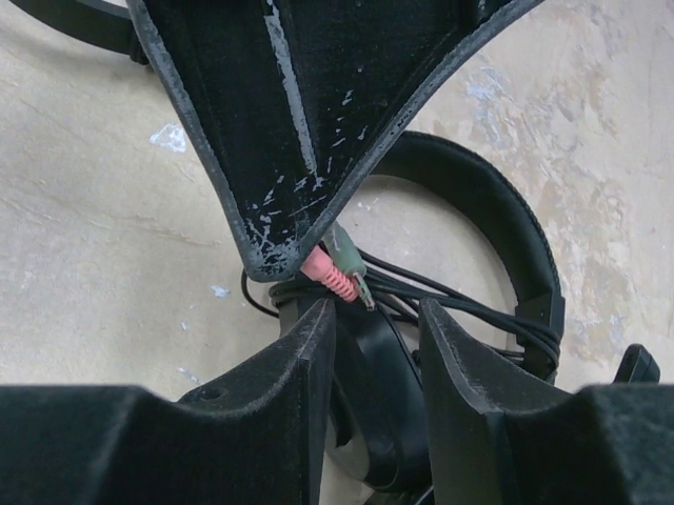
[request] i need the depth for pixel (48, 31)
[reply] 0.247 m.
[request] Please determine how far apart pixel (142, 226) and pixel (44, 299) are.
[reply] 0.051 m.
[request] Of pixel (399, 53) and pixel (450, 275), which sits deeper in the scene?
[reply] Pixel (450, 275).
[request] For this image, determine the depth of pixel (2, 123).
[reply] 0.227 m.
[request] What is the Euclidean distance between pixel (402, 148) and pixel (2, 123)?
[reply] 0.190 m.
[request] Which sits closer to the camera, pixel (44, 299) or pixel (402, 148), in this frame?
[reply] Pixel (44, 299).
